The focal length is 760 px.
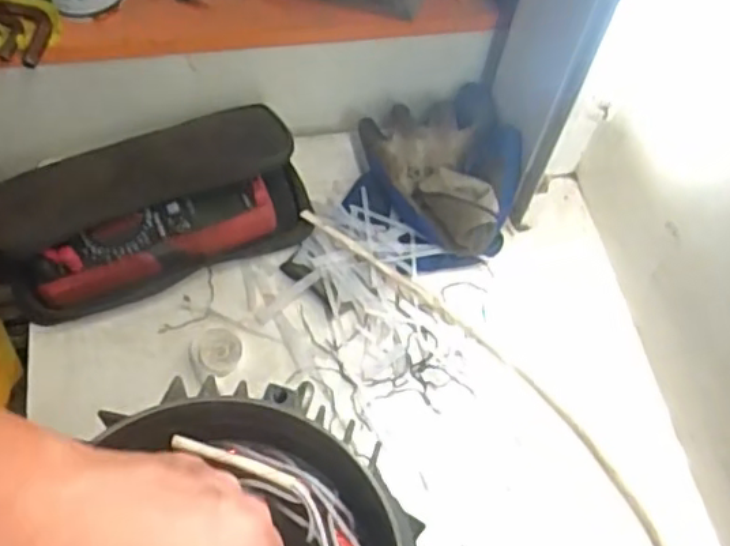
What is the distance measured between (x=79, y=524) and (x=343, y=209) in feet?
1.35

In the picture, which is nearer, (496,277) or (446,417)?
(446,417)

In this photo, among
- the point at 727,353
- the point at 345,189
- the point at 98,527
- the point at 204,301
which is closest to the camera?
the point at 98,527

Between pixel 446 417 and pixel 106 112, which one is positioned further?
pixel 106 112

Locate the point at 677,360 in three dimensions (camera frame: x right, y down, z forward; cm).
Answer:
(23.1, 6.4, 56.5)

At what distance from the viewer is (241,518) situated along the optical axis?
294 millimetres

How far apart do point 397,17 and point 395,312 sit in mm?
237

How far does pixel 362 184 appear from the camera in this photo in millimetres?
642

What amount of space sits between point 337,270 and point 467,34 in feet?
0.74

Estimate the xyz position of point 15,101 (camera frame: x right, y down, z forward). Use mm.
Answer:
(-282, -138, 612)

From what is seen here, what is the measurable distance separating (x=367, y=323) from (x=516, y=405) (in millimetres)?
129

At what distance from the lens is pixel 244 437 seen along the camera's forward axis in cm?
35.7

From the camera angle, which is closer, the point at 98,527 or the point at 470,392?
the point at 98,527

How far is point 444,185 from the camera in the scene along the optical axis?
62.5 centimetres

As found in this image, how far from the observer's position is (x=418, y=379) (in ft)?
1.90

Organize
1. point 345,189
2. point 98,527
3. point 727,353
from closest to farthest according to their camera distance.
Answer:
1. point 98,527
2. point 727,353
3. point 345,189

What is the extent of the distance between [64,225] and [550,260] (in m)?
0.39

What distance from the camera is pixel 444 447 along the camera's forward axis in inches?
21.93

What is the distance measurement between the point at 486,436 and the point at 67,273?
331mm

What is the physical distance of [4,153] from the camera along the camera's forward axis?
65.3 cm

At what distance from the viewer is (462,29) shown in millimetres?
633

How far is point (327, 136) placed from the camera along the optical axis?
0.69m

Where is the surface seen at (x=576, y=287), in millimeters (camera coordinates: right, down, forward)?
(180, 13, 649)
